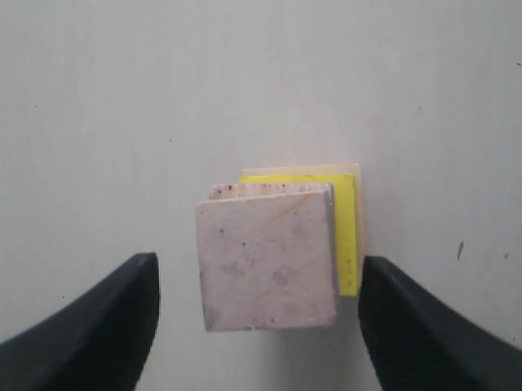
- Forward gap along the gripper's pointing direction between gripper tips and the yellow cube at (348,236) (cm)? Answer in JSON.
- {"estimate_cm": 7.6}
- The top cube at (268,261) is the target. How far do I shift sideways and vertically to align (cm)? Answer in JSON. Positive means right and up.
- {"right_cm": 0.1, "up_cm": 0.7}
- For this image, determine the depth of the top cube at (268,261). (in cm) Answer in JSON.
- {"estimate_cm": 11.9}
